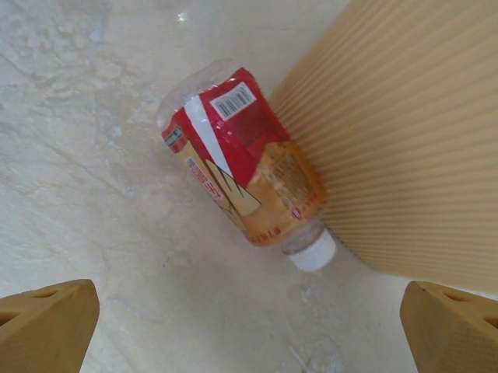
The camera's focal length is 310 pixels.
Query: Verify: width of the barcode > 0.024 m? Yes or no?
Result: No
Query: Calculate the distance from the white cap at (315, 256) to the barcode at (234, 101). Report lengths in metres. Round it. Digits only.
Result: 0.10
